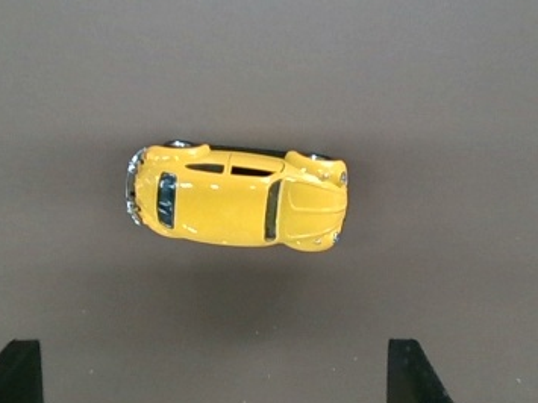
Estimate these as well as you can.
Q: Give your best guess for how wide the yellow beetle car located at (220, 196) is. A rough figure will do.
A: 5cm
